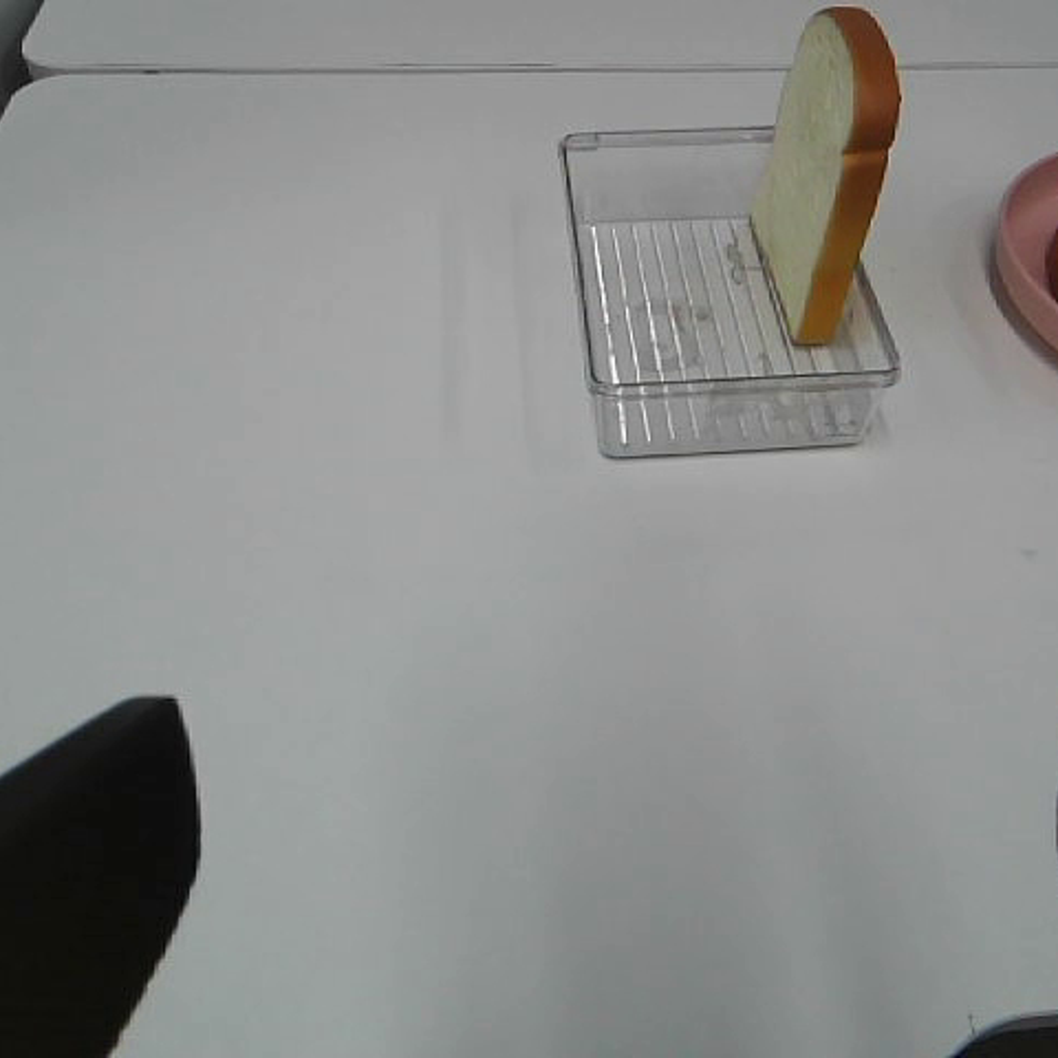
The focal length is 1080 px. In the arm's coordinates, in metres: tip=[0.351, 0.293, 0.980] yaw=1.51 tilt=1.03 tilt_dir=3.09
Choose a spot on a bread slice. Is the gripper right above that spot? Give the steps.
Bread slice: pixel (836, 122)
Where the gripper would land: below the picture
Gap right in the picture ≈ 0.092 m
Gap up in the picture ≈ 0.358 m
Picture right, in the arm's axes = (cos(yaw), sin(yaw)) = (cos(1.51), sin(1.51)) = (0.061, 0.998)
Picture up, in the arm's axes = (-sin(yaw), cos(yaw)) = (-0.998, 0.061)
Move = gap right × picture right + gap up × picture up = 0.092 × (0.061, 0.998) + 0.358 × (-0.998, 0.061) = (-0.352, 0.114) m
Goal = tip + move = (0.351, 0.293) + (-0.352, 0.114) = (-0.001, 0.407) m
Length of the move = √((-0.352)² + 0.114²) = 0.370 m
Lined up (within 0.02 m)? 0.370 ≥ 0.02, so no
